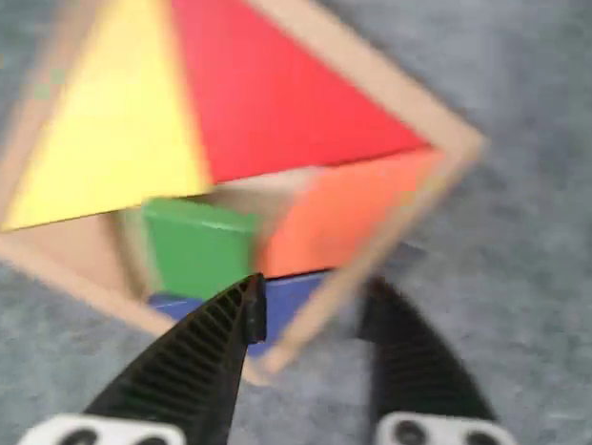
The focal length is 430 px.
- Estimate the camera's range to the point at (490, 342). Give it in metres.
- Roughly 0.173 metres.
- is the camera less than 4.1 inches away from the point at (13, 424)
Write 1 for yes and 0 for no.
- 0
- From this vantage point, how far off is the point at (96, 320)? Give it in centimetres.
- Estimated at 16.9 centimetres.
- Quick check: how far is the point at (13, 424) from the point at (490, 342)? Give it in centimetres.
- I'd say 20.8 centimetres.
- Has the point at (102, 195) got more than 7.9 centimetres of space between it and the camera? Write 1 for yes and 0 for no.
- 1
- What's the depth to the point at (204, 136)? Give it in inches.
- It's about 5.1 inches away.
